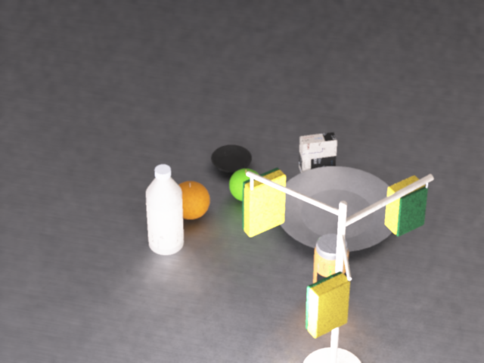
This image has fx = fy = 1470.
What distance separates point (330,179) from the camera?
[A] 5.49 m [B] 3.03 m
[B] 3.03 m
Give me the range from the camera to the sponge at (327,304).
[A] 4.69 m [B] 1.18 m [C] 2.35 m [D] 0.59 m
[C] 2.35 m
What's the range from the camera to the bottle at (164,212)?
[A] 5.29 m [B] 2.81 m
[B] 2.81 m
